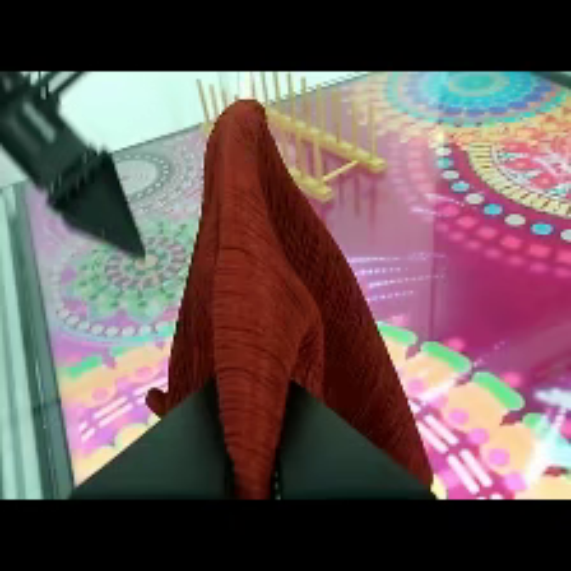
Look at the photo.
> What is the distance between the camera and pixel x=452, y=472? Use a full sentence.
Pixel x=452, y=472 has a depth from the camera of 50.5 cm.
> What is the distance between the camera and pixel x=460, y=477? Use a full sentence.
Pixel x=460, y=477 has a depth from the camera of 50.1 cm.
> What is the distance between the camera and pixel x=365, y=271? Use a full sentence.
Pixel x=365, y=271 has a depth from the camera of 72.8 cm.
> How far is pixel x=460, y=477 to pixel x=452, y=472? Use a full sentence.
As the crow flies, pixel x=460, y=477 to pixel x=452, y=472 is 0.7 cm.
